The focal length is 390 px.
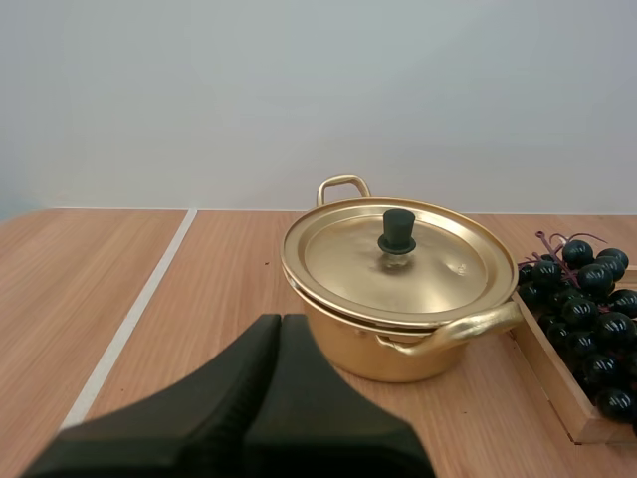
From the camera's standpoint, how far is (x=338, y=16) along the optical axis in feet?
1.260

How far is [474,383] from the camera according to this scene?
27.5cm

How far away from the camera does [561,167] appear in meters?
0.472

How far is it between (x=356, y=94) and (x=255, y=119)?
0.117 meters

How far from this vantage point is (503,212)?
504 mm

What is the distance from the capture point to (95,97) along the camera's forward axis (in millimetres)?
422

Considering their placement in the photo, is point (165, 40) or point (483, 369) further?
point (165, 40)

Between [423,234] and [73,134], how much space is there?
0.409 metres

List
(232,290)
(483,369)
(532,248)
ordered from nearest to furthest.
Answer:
1. (483,369)
2. (232,290)
3. (532,248)

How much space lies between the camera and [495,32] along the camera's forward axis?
1.289ft

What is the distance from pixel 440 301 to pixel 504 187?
0.998 feet

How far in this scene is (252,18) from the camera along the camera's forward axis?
0.384 m

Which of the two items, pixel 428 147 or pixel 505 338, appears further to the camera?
pixel 428 147

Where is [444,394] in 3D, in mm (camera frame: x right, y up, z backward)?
(84, -112, -267)

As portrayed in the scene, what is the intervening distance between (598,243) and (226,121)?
17.73 inches

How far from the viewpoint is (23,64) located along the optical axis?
15.91 inches

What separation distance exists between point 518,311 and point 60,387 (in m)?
0.298

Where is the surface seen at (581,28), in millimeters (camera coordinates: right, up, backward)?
(263, 209, -392)

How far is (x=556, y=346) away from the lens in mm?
274

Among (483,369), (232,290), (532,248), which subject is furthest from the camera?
(532,248)

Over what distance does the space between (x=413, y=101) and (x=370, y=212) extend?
0.161 meters

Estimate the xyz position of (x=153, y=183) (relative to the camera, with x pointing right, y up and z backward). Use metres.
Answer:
(-0.209, 0.061, -0.478)
